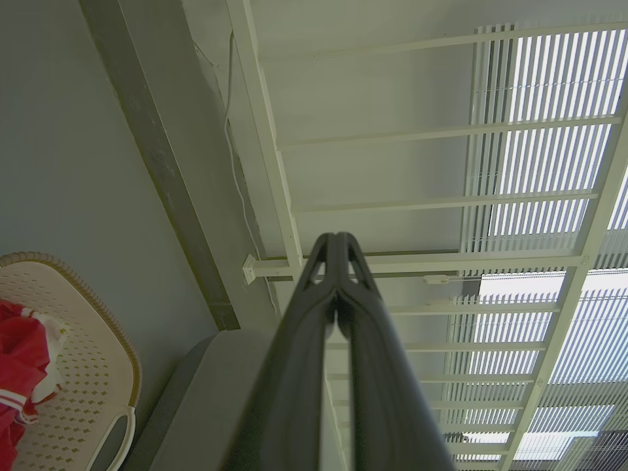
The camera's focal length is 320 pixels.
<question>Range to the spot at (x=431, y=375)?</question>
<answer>Roughly 128 centimetres.</answer>
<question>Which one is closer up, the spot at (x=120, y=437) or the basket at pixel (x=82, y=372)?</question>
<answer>The basket at pixel (x=82, y=372) is nearer.</answer>
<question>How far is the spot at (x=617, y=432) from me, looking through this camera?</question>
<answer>Roughly 142 centimetres from the viewpoint.</answer>
